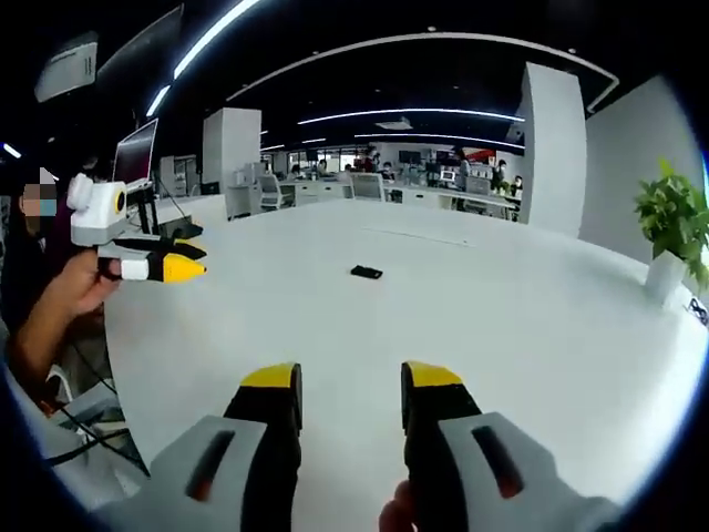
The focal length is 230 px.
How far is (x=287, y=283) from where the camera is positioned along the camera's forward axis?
0.306m

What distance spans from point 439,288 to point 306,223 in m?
0.493

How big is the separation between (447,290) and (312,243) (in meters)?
0.297

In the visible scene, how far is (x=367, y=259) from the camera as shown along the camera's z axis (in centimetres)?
40.2

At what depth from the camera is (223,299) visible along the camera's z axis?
0.253 meters

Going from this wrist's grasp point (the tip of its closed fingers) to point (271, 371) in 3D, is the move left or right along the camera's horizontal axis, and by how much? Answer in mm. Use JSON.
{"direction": "left", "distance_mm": 48}

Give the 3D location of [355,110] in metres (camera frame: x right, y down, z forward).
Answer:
(0.036, -3.326, 4.136)

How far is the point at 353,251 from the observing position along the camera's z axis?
44.8 cm

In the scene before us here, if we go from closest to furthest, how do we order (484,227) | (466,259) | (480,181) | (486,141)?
(466,259) < (484,227) < (480,181) < (486,141)

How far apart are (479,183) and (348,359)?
12.259 feet

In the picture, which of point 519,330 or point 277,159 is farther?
point 277,159

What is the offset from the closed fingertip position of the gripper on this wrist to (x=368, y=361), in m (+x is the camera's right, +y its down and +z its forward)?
(0.001, 0.018, 0.049)

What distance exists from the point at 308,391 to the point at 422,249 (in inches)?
15.75

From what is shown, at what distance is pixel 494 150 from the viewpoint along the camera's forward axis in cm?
399.2

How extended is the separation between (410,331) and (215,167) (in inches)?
201.37

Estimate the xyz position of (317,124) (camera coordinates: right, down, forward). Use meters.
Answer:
(-0.860, -3.454, 4.844)

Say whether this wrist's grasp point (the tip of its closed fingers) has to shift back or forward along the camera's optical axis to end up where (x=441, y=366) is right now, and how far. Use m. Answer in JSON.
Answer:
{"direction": "forward", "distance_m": 0.042}

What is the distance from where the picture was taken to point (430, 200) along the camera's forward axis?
2.388 meters

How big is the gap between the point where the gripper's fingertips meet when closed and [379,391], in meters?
0.036

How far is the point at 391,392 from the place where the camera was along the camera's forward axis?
0.146 metres

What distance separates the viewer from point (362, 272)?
1.115ft

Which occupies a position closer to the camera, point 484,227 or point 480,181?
point 484,227

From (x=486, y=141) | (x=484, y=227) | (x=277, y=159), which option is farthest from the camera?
(x=277, y=159)

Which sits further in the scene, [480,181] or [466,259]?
[480,181]

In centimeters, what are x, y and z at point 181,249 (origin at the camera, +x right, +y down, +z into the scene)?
(-21.7, -2.4, 23.8)

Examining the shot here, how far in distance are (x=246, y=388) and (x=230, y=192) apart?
4.908 meters

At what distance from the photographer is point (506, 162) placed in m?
3.910
